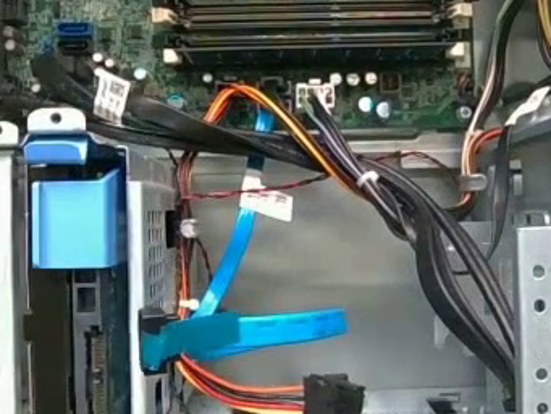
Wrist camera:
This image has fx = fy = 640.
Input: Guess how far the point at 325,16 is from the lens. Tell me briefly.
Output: That's 12.6 in.
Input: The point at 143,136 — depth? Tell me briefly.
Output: Close to 10.7 in.
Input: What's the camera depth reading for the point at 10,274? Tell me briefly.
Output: Roughly 7.6 in from the viewpoint.
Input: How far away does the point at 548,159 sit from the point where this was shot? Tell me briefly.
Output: Maybe 9.6 in.
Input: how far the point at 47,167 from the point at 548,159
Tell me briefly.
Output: About 7.1 in apart.
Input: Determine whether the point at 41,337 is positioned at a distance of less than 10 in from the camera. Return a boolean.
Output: True
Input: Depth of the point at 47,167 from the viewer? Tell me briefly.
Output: Approximately 7.7 in.
